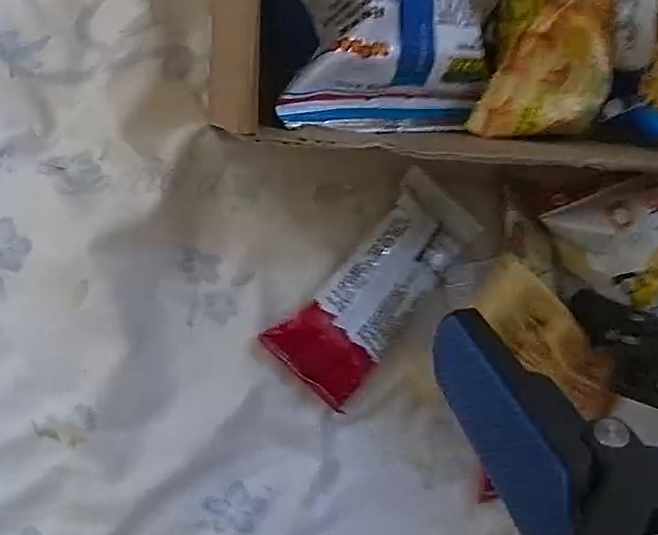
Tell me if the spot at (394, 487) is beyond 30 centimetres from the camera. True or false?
false
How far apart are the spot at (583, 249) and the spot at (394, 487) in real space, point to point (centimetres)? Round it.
about 13 centimetres
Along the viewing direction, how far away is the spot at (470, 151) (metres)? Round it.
about 0.17 metres
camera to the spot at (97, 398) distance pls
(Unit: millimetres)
about 192 millimetres
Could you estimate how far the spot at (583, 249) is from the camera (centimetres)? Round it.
about 23 centimetres
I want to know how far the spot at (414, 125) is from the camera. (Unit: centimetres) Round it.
about 21 centimetres
